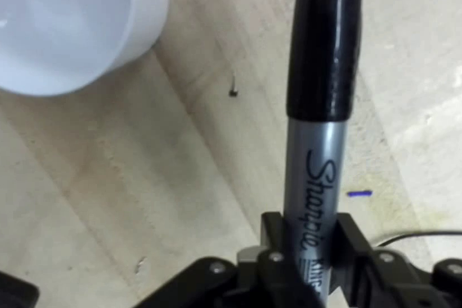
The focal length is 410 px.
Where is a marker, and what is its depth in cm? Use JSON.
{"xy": [327, 14], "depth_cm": 13.5}
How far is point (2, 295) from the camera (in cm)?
25.9
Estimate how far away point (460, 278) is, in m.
0.115
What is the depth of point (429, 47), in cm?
21.1
